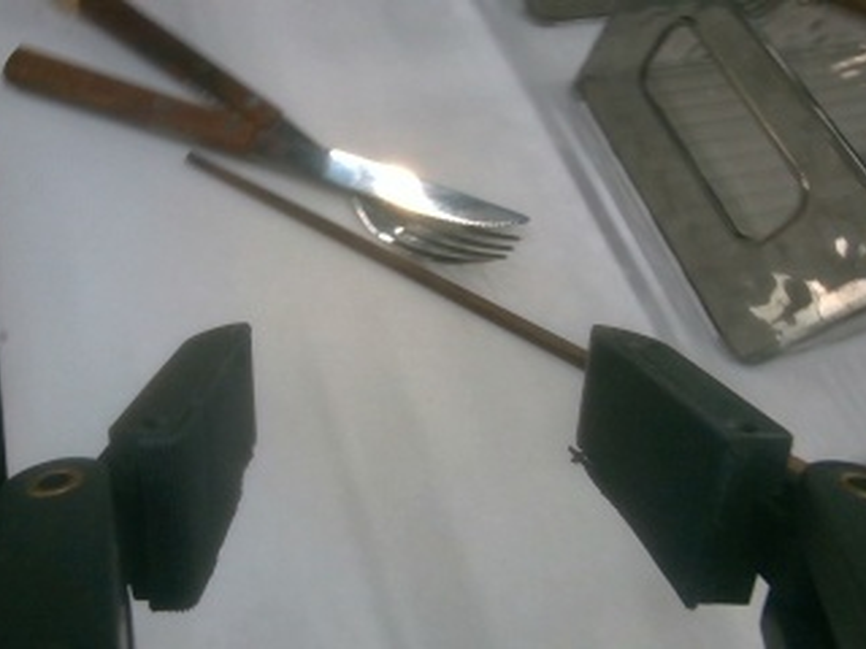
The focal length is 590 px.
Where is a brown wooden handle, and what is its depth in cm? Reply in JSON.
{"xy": [41, 74], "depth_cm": 22.2}
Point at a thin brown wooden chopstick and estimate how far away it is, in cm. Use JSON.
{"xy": [569, 352], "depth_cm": 20.9}
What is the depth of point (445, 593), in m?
0.172
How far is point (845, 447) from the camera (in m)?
0.212
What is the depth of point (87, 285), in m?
0.196
